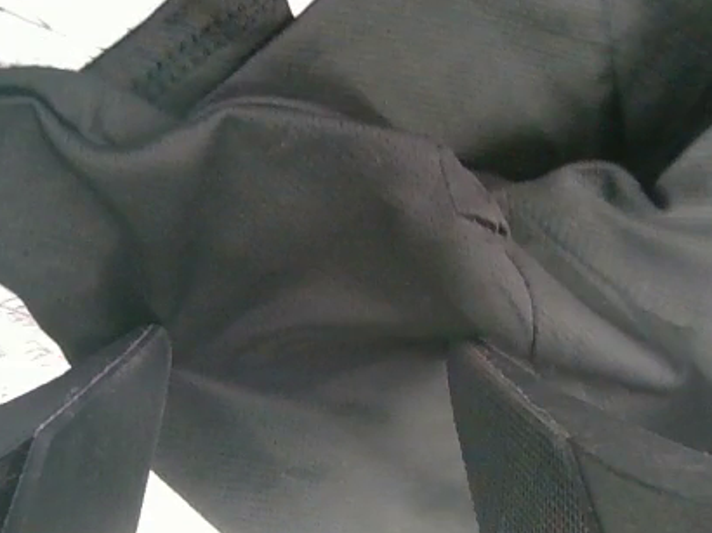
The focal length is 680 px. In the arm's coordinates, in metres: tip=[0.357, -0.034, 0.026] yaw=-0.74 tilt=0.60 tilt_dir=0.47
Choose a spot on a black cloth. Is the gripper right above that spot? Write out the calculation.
Black cloth: pixel (566, 134)
Going straight down, the gripper lands at: (301, 345)
Error right in the image ~ 0.064 m
Error up in the image ~ 0.043 m
Image right, in the arm's axes = (cos(yaw), sin(yaw)) = (cos(-0.74), sin(-0.74)) = (0.738, -0.674)
Image up, in the arm's axes = (-sin(yaw), cos(yaw)) = (0.674, 0.738)
Move = error right * image right + error up * image up = 0.064 * (0.738, -0.674) + 0.043 * (0.674, 0.738) = (0.076, -0.011) m
Goal = tip + move = (0.357, -0.034) + (0.076, -0.011) = (0.433, -0.045) m
Length of the move = sqrt(0.076**2 + (-0.011)**2) = 0.077 m
Lined up (within 0.02 m)? 0.077 >= 0.02, so no
